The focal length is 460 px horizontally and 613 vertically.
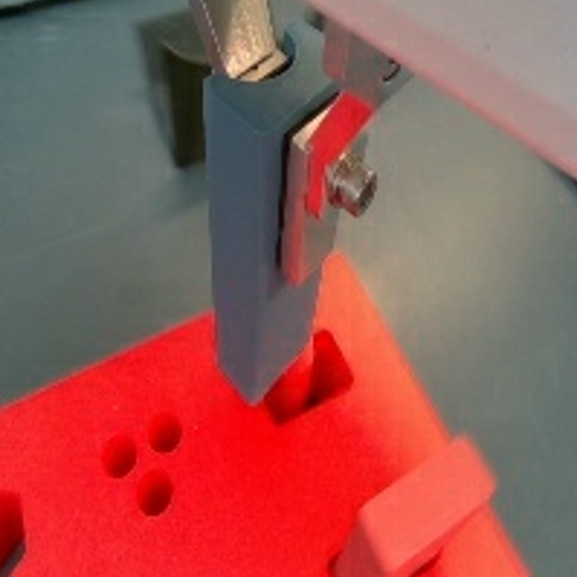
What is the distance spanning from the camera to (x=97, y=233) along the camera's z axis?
310mm

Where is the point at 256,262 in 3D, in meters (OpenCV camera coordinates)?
(-0.010, -0.006, 0.142)

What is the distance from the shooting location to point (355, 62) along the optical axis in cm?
9.7

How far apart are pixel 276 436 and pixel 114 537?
0.073 m

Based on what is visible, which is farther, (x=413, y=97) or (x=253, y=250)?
(x=413, y=97)

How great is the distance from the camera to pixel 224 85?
4.84 inches

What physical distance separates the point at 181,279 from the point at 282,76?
0.186 metres

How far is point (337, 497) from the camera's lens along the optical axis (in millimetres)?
185

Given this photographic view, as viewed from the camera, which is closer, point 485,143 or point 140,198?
point 140,198

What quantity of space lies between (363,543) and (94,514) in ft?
0.352

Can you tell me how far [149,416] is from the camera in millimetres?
195

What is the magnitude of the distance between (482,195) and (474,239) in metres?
0.038

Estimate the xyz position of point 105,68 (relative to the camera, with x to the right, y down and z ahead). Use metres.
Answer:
(-0.165, -0.150, 0.405)

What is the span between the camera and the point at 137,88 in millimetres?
393

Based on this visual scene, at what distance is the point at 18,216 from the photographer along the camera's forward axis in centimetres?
31.2

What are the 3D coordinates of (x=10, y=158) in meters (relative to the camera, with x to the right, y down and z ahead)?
(-0.218, -0.077, 0.340)

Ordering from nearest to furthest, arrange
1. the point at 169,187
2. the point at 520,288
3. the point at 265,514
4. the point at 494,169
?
1. the point at 265,514
2. the point at 520,288
3. the point at 169,187
4. the point at 494,169

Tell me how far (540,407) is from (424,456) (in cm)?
11.6

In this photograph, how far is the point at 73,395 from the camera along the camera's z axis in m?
0.196

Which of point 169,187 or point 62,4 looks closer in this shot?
point 169,187

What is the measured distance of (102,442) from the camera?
0.612 ft

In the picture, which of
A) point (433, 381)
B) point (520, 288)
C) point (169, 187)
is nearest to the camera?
point (433, 381)

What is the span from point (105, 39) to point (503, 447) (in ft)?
1.369
